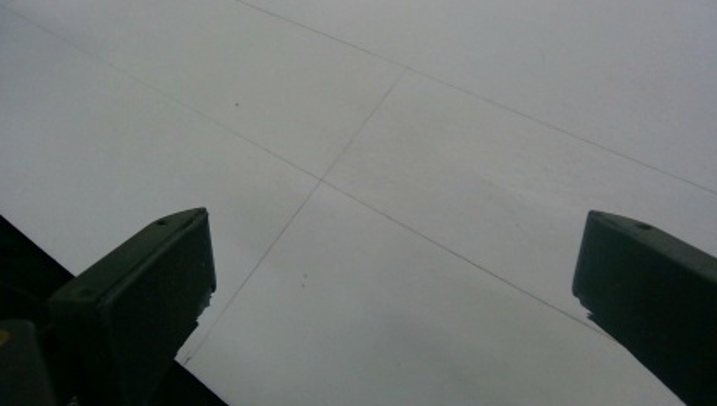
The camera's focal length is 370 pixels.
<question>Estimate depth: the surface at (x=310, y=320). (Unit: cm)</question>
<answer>16.9</answer>
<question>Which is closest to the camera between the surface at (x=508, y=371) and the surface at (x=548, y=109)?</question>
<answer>surface at (x=508, y=371)</answer>
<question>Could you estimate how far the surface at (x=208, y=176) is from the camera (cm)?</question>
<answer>20.6</answer>
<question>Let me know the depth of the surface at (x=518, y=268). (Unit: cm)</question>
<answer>17.3</answer>
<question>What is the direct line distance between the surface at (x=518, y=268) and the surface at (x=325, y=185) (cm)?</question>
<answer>10.4</answer>
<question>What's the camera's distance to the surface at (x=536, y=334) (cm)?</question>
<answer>16.0</answer>
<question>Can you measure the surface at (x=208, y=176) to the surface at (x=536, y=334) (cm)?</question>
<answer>18.3</answer>
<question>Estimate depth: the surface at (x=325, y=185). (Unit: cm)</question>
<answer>19.8</answer>
